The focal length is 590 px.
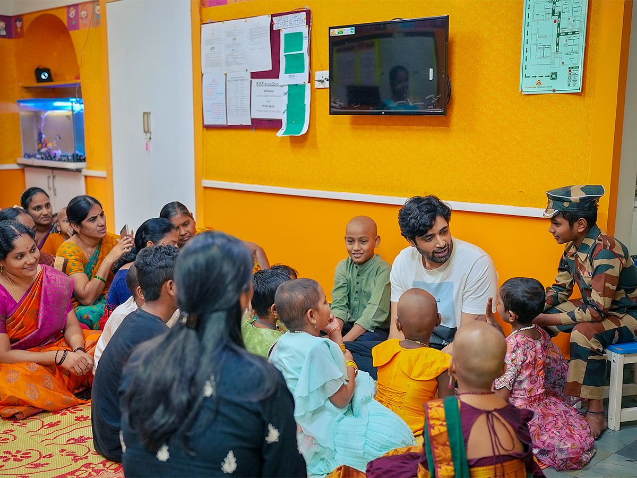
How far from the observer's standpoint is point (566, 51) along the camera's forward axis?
305cm

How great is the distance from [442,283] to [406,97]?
1.22m

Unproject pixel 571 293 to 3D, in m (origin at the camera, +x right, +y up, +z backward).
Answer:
(1.30, -0.28, -3.05)

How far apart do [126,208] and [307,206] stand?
7.62 feet

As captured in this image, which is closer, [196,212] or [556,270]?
[556,270]

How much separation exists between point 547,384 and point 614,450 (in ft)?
1.32

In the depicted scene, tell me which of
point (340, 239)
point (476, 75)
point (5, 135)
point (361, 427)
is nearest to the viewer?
point (361, 427)

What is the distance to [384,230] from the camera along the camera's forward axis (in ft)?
13.0

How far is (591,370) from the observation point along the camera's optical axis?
2805 millimetres

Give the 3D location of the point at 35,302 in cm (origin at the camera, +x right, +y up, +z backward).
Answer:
(-154, -35, -322)

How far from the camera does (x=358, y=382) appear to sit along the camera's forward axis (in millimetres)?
2570

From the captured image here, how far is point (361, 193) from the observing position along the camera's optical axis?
13.3 feet

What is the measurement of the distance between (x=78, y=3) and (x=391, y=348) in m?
5.52

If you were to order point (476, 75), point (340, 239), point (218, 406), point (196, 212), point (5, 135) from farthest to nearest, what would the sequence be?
point (5, 135)
point (196, 212)
point (340, 239)
point (476, 75)
point (218, 406)

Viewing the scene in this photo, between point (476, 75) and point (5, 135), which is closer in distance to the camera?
point (476, 75)

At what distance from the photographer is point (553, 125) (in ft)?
10.4

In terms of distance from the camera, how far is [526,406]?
2586mm

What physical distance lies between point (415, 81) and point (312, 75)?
0.92 m

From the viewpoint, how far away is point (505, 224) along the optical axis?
11.2ft

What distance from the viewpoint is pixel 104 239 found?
410 cm

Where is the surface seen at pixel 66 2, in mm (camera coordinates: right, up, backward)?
(-2696, 2525, -6336)

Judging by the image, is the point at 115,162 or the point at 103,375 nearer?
the point at 103,375

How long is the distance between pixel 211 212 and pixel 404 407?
309cm
